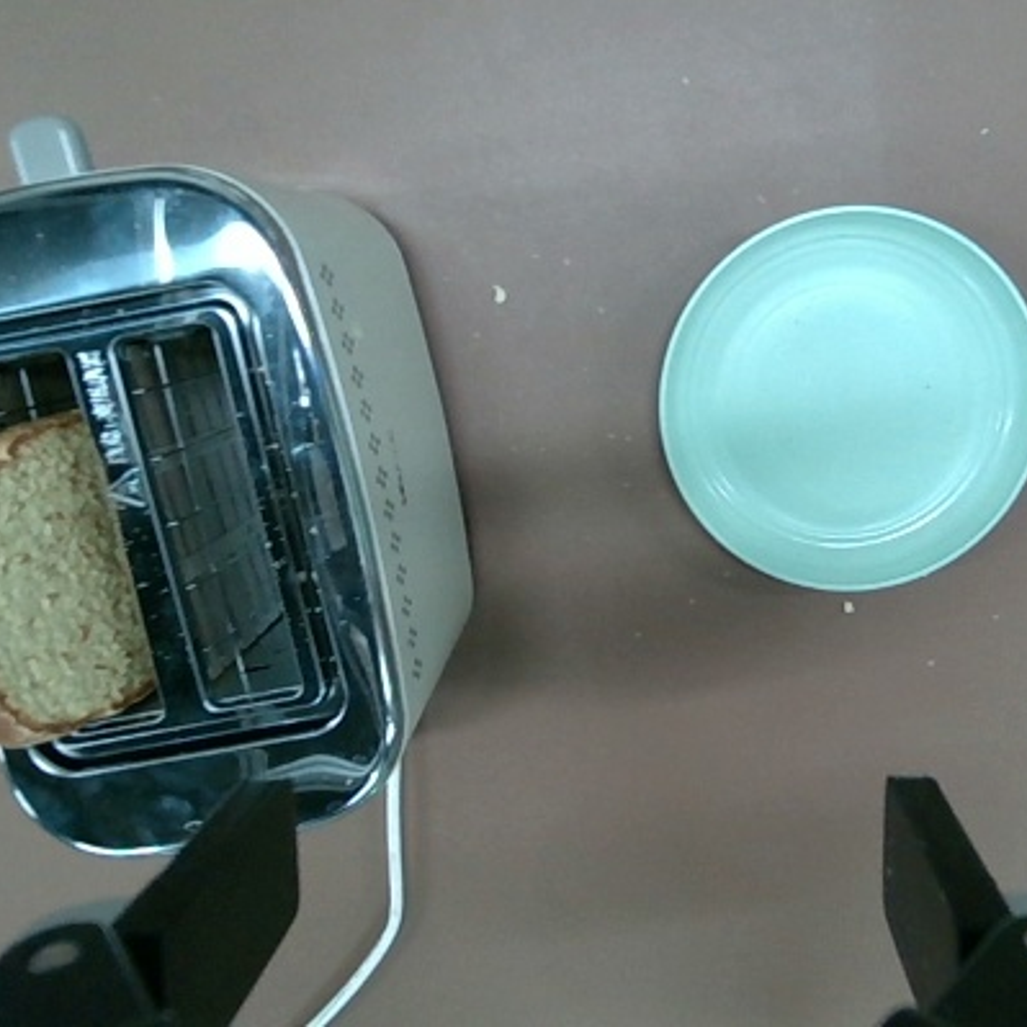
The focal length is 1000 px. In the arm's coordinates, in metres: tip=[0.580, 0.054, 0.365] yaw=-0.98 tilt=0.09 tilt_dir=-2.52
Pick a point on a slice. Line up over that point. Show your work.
Slice: at (11, 562)
Going straight down, the gripper lands at: (635, 410)
Error right in the picture ≈ -0.202 m
Error up in the picture ≈ -0.009 m
Picture right, in the arm's axes = (cos(yaw), sin(yaw)) = (cos(-0.98), sin(-0.98)) = (0.557, -0.830)
Picture up, in the arm's axes = (-sin(yaw), cos(yaw)) = (0.830, 0.557)
Move = error right × picture right + error up × picture up = -0.202 × (0.557, -0.830) + (-0.009) × (0.830, 0.557) = (-0.120, 0.163) m
New position = tip + move = (0.580, 0.054) + (-0.120, 0.163) = (0.460, 0.217) m
Length of the move = √((-0.120)² + 0.163²) = 0.202 m
Lined up before the move (within 0.02 m)? 0.202 ≥ 0.02, so no
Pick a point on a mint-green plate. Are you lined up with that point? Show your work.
Mint-green plate: at (850, 382)
Going straight down, the gripper lands at: (635, 410)
Error right in the picture ≈ 0.114 m
Error up in the picture ≈ 0.014 m
Picture right, in the arm's axes = (cos(yaw), sin(yaw)) = (cos(-0.98), sin(-0.98)) = (0.557, -0.830)
Picture up, in the arm's axes = (-sin(yaw), cos(yaw)) = (0.830, 0.557)
Move = error right × picture right + error up × picture up = 0.114 × (0.557, -0.830) + 0.014 × (0.830, 0.557) = (0.075, -0.087) m
New position = tip + move = (0.580, 0.054) + (0.075, -0.087) = (0.655, -0.033) m
Length of the move = √(0.075² + (-0.087)²) = 0.115 m
Lined up (within 0.02 m)? 0.115 ≥ 0.02, so no
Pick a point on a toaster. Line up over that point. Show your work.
Toaster: at (227, 330)
Going straight down, the gripper lands at: (635, 410)
Error right in the picture ≈ -0.135 m
Error up in the picture ≈ 0.063 m
Picture right, in the arm's axes = (cos(yaw), sin(yaw)) = (cos(-0.98), sin(-0.98)) = (0.557, -0.830)
Picture up, in the arm's axes = (-sin(yaw), cos(yaw)) = (0.830, 0.557)
Move = error right × picture right + error up × picture up = -0.135 × (0.557, -0.830) + 0.063 × (0.830, 0.557) = (-0.023, 0.147) m
New position = tip + move = (0.580, 0.054) + (-0.023, 0.147) = (0.557, 0.201) m
Length of the move = √((-0.023)² + 0.147²) = 0.149 m
Lined up before the move (within 0.02 m)? 0.149 ≥ 0.02, so no
